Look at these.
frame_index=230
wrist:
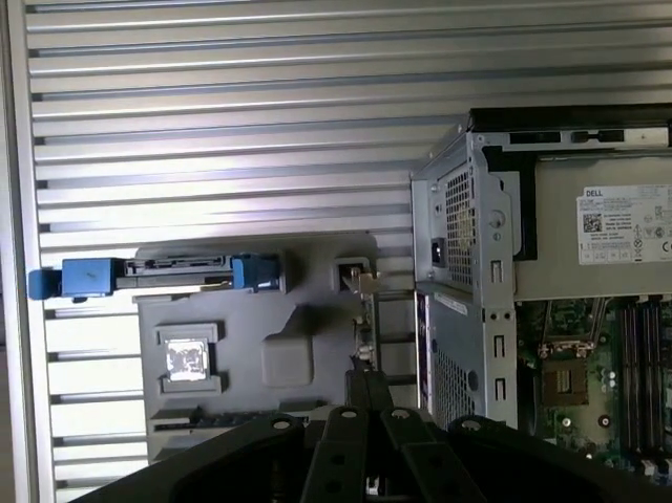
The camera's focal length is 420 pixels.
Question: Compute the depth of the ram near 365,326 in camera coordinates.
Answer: 31.3 cm

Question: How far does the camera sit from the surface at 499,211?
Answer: 20.9 cm

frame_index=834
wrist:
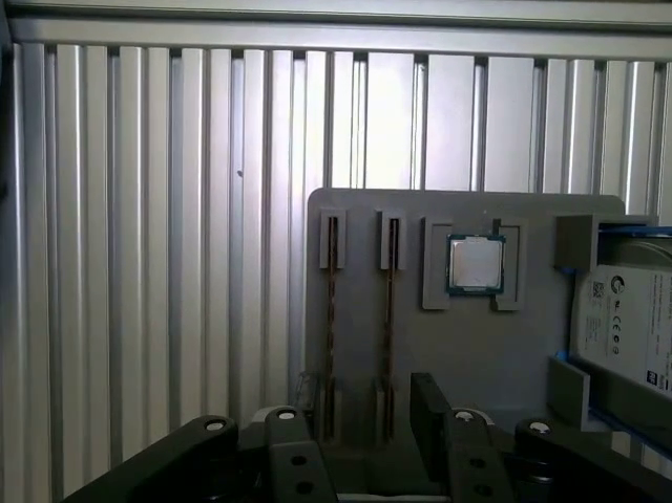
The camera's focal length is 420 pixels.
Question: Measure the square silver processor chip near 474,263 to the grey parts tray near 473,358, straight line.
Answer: 6.4 cm

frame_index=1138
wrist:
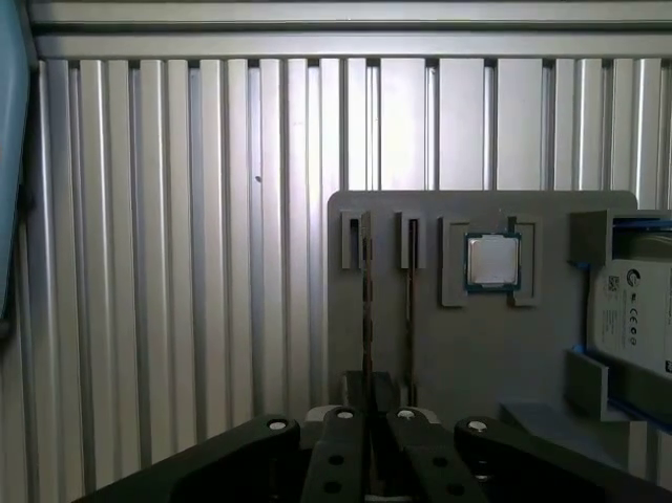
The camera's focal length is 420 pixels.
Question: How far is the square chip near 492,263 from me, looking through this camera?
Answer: 26.2 cm

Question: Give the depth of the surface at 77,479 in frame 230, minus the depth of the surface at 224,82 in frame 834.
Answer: 11.4 cm

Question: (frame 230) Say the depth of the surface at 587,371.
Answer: 36.9 cm

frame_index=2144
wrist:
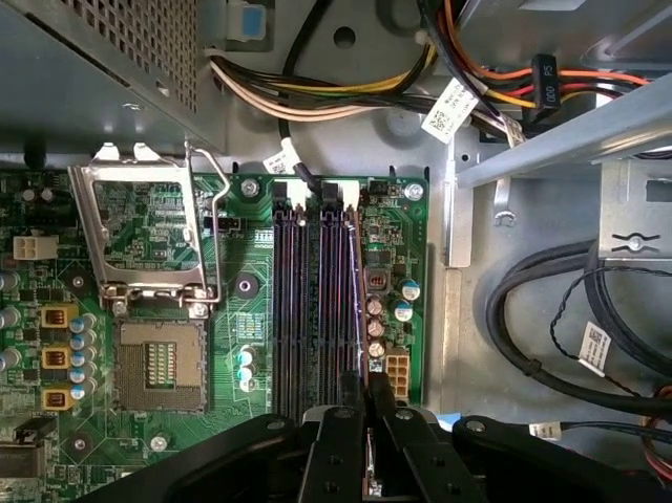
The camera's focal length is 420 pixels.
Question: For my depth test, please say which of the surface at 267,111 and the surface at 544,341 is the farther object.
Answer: the surface at 544,341

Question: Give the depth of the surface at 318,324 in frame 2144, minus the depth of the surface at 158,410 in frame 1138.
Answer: -10.4 cm

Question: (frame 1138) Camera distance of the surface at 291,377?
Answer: 28.4 cm

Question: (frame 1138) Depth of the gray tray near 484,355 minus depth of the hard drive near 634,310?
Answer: 4.8 cm

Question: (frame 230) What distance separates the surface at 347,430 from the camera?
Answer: 10.4 cm

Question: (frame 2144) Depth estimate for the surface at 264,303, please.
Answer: 18.5 cm

